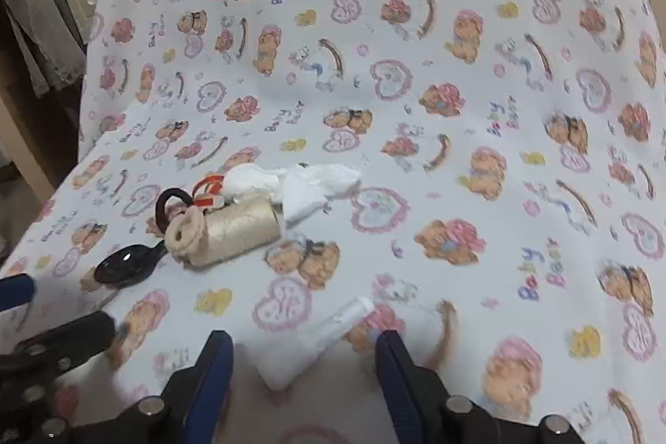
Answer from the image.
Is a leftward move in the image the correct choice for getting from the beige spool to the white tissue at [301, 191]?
no
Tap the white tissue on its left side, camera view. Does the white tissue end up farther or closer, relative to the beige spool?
farther
